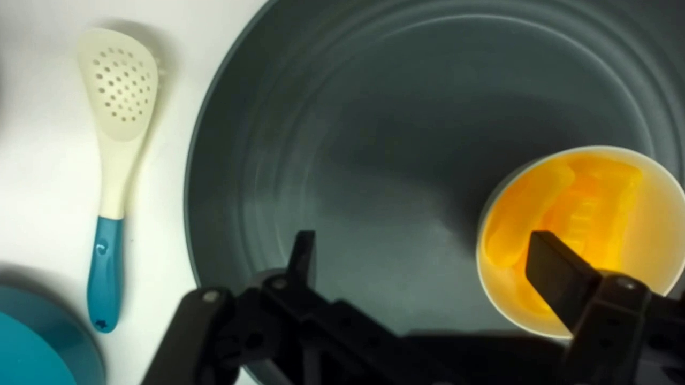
Does the gap between the lens and the plate at column 374, row 187 exceed 10 cm? Write 1 for yes and 0 for no.

1

The teal pan at column 47, row 347 is less than 10 cm from camera, true? Write 1 for yes and 0 for no.

0

Tell me how far into the scene the slotted spatula at column 121, row 128 sits, measured from the camera. [centimetres] Reply in plain English.

From where the picture was taken, the slotted spatula at column 121, row 128 is about 19 cm away.

Estimate the true distance between the slotted spatula at column 121, row 128 and the spot at column 145, row 340. [centimetres] Reply in plain English.

Going straight from the slotted spatula at column 121, row 128 to the spot at column 145, row 340 covers 12 cm.

Please tell me the depth of the spot at column 231, row 218 as seen from the camera. [centimetres] Reply in plain English.

Measured from the camera, the spot at column 231, row 218 is 19 cm away.

Compared with the spot at column 249, row 178, is the spot at column 145, row 340 closer to the camera? Write 1 for yes and 0 for no.

0

Estimate the true distance between the plate at column 374, row 187 and the teal pan at column 47, row 347. [centimetres] Reply in plain English.

The teal pan at column 47, row 347 lies at a distance from the plate at column 374, row 187 of about 19 cm.

Work out how far the spot at column 231, row 218 is from the spot at column 531, row 263. [centimetres] Reply in plain English.

Going straight from the spot at column 231, row 218 to the spot at column 531, row 263 covers 13 cm.

